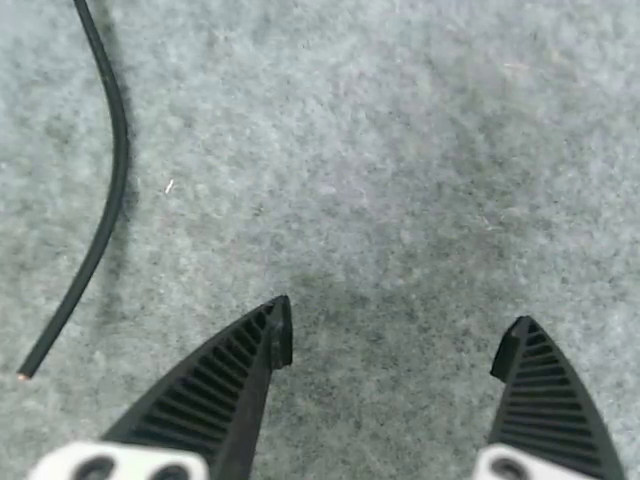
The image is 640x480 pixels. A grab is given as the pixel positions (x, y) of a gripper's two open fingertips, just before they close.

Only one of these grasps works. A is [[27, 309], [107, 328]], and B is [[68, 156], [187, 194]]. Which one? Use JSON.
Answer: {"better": "A", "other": "misses"}

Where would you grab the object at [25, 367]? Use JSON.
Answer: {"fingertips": [[35, 281], [120, 311]]}

